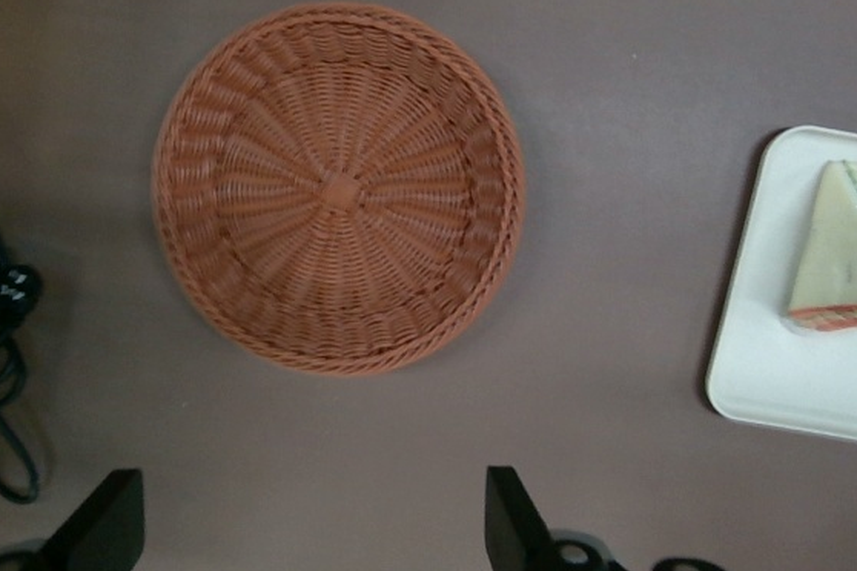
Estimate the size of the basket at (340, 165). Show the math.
Physical span: about 28.9 cm
Opposite edges: (338, 3), (338, 373)
Span in pixels = 373 - 3 = 370 px
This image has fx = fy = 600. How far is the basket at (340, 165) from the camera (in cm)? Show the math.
Distance = focal length * physical span / span in pixels = 600 * 28.9 / 370 = 46.9 cm
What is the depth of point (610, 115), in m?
0.51
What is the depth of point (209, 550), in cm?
54.8
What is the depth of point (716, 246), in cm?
52.1
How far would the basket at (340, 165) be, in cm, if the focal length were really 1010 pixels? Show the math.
Distance = focal length * physical span / span in pixels = 1010 * 28.9 / 370 = 78.9 cm
